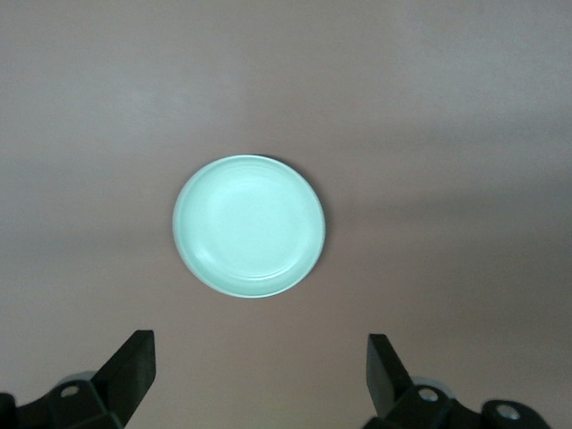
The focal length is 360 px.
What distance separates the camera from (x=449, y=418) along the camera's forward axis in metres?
0.098

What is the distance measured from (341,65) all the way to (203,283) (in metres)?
0.357

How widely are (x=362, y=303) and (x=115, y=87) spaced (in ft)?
1.492

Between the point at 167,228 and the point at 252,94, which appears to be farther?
the point at 167,228

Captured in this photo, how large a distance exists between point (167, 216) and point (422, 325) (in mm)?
410

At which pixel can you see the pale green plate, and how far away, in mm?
(249, 226), 506 mm

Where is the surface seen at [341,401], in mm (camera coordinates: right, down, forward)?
(90, 304, 582)

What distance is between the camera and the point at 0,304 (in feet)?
1.804

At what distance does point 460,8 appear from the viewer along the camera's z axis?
435mm

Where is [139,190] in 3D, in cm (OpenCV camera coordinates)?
(-20.4, -3.4, 50.0)

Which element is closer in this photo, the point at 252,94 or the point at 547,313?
the point at 252,94

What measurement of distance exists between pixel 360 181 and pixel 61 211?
424 mm

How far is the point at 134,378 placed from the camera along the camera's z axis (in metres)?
0.130

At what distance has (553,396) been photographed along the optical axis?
571 millimetres

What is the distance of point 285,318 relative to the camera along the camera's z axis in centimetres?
54.6

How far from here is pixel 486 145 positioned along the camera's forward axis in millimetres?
476

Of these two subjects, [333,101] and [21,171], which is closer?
[333,101]

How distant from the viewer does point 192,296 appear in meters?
0.540
